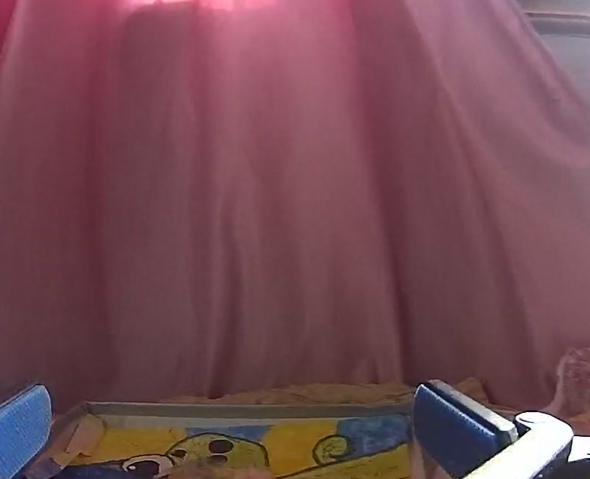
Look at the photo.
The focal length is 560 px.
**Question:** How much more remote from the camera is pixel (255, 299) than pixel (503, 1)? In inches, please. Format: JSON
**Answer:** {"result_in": 7.0}

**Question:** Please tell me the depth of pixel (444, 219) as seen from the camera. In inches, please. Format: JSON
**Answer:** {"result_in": 26.8}

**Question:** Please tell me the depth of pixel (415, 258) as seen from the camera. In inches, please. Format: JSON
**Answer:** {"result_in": 26.9}

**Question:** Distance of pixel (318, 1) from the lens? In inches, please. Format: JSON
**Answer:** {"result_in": 24.3}

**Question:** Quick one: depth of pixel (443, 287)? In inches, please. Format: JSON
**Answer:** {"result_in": 26.8}

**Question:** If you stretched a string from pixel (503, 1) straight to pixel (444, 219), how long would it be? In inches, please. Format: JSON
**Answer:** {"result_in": 10.8}

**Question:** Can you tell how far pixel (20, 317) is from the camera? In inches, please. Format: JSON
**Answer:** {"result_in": 25.7}

